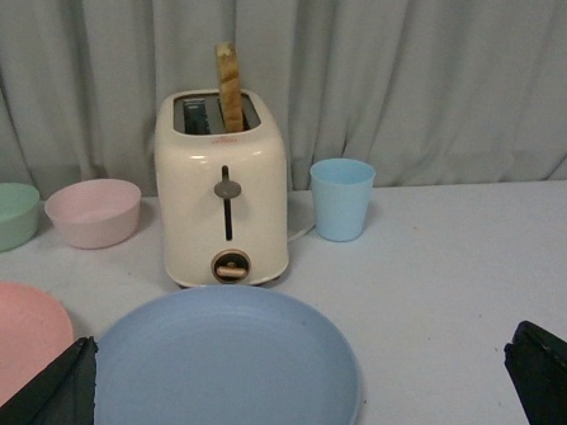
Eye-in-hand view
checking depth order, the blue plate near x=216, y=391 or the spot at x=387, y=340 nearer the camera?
blue plate near x=216, y=391
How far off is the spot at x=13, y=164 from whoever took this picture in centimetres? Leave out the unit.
65.8
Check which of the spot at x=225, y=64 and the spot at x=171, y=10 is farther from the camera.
spot at x=171, y=10
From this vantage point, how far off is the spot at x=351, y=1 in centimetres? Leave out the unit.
57.9
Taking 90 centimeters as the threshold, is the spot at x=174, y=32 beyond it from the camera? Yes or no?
no
